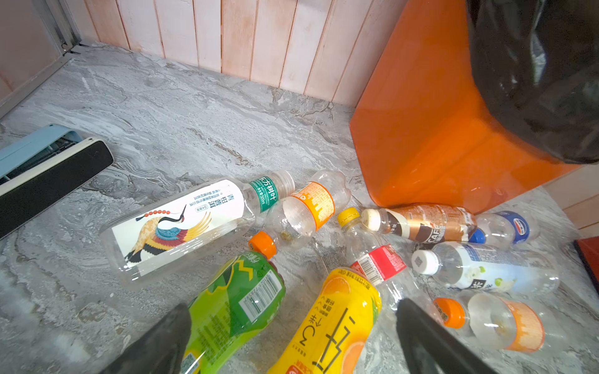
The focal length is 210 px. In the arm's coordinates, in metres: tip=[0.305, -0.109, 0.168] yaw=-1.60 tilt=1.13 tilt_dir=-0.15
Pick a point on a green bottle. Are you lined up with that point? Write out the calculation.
Green bottle: pixel (233, 307)
Spot straight below the gripper: (252, 343)
Offset right in the image ≈ -0.025 m
Offset up in the image ≈ 0.019 m
Image right, in the arm's axes = (cos(yaw), sin(yaw)) = (cos(-1.60), sin(-1.60)) = (-0.029, -1.000)
Image up, in the arm's axes = (-sin(yaw), cos(yaw)) = (1.000, -0.029)
Move = offset right · image right + offset up · image up = -0.025 · (-0.029, -1.000) + 0.019 · (1.000, -0.029) = (0.020, 0.024) m
New position = tip + move = (0.305, -0.109) + (0.020, 0.024) = (0.325, -0.085) m
Distance to move = √(0.020² + 0.024²) = 0.031 m
Lined up (within 0.02 m)? 0.031 ≥ 0.02, so no
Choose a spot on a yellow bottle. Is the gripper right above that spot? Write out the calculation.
Yellow bottle: pixel (334, 323)
Spot straight below the gripper: (252, 343)
Offset right in the image ≈ 0.066 m
Offset up in the image ≈ 0.011 m
Image right, in the arm's axes = (cos(yaw), sin(yaw)) = (cos(-1.60), sin(-1.60)) = (-0.029, -1.000)
Image up, in the arm's axes = (-sin(yaw), cos(yaw)) = (1.000, -0.029)
Move = offset right · image right + offset up · image up = 0.066 · (-0.029, -1.000) + 0.011 · (1.000, -0.029) = (0.009, -0.066) m
New position = tip + move = (0.305, -0.109) + (0.009, -0.066) = (0.314, -0.175) m
Distance to move = √(0.009² + (-0.066)²) = 0.067 m
Lined up (within 0.02 m)? 0.067 ≥ 0.02, so no
